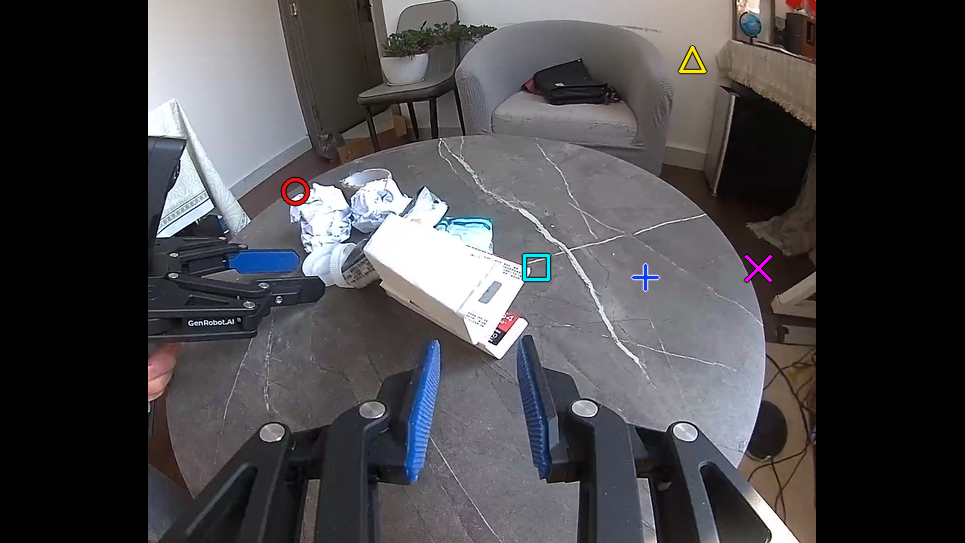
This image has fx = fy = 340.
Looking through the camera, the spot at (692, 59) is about 108 cm away.
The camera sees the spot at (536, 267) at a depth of 23 cm.
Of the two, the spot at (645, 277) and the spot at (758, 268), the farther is the spot at (758, 268).
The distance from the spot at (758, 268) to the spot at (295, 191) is 130 cm.
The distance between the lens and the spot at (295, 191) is 37 cm.
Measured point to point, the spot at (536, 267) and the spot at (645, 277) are 8 cm apart.
